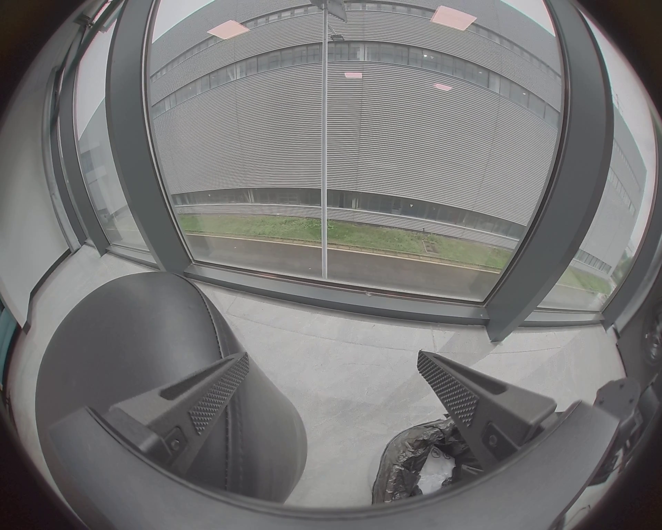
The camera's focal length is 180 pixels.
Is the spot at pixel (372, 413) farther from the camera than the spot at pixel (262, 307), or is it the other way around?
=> the spot at pixel (262, 307)
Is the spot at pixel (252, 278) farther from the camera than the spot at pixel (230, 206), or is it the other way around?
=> the spot at pixel (252, 278)
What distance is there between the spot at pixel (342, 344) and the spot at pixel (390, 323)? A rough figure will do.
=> 19 centimeters
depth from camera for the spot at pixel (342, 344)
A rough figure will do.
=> 55 centimeters
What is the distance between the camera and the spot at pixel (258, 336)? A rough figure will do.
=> 56 centimeters
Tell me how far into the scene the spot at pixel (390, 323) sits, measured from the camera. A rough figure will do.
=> 60 centimeters
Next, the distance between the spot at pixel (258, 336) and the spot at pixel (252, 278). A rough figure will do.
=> 25 centimeters
